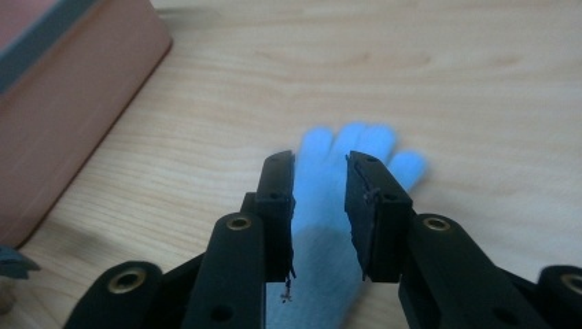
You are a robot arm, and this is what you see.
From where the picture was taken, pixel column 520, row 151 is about 15.4cm away.
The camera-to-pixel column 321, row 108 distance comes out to 20.6cm.
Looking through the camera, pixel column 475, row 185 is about 15.1cm away.
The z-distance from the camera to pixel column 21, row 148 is 19.8cm.
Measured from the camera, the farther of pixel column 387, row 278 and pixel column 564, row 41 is pixel column 564, row 41.
